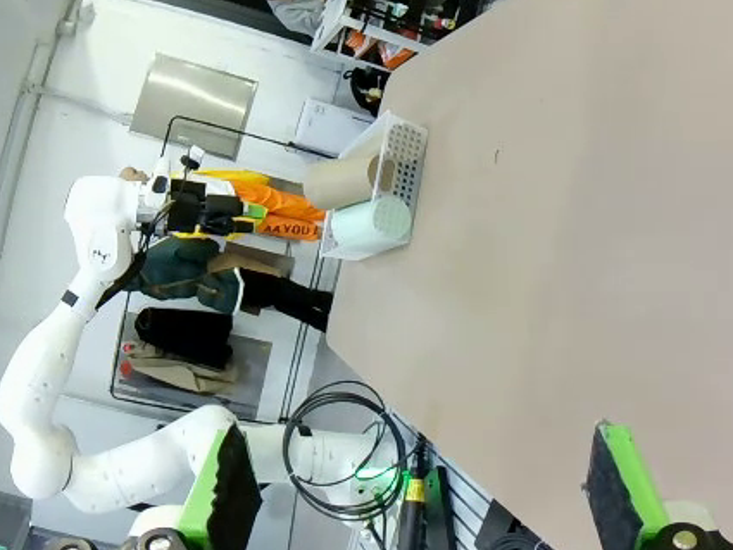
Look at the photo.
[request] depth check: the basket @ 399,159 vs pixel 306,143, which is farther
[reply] pixel 306,143
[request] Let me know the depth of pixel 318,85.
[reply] 445 centimetres
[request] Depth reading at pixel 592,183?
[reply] 54 centimetres
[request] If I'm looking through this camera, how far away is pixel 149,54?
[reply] 413 centimetres
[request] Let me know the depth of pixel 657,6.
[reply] 48 centimetres
